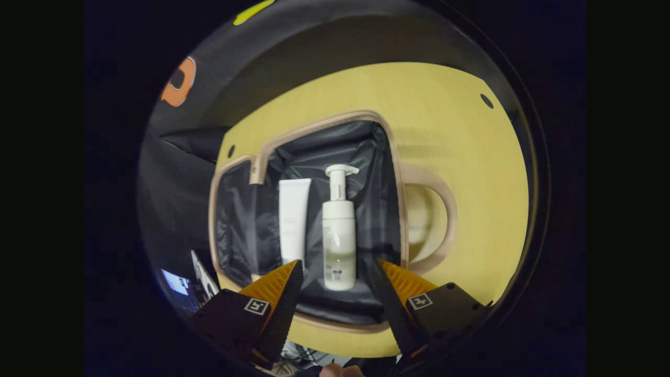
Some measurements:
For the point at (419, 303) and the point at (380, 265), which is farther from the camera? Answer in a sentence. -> It's the point at (380, 265).
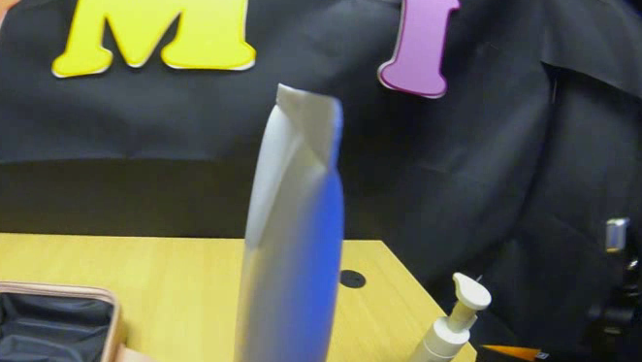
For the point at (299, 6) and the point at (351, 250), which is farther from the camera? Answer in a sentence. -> It's the point at (351, 250).
